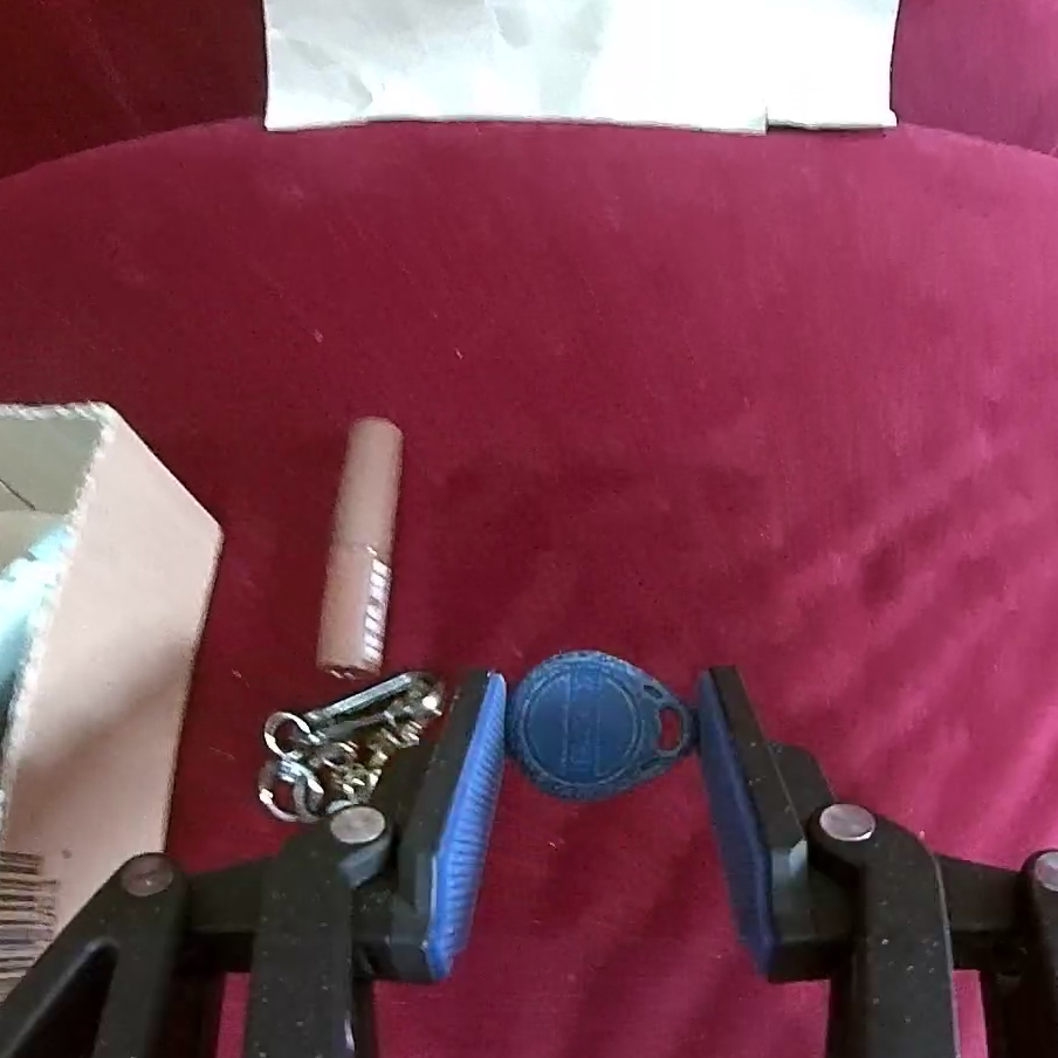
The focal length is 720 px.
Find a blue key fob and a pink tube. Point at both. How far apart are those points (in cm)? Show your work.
Blue key fob: at (588, 727), depth ≈ 12.1 cm
Pink tube: at (362, 563), depth ≈ 18.3 cm
Difference in the image plane ≈ 6.6 cm
Depth difference = 18.3 − 12.1 = 6.2 cm
Straight-line distance = √(difference in the image plane² + depth difference²) = √(6.6² + 6.2²) = 9.1 cm
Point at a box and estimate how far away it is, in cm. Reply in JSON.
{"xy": [114, 604], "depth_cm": 14.2}
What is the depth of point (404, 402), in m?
0.220
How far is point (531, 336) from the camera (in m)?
0.231
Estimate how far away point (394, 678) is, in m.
0.180
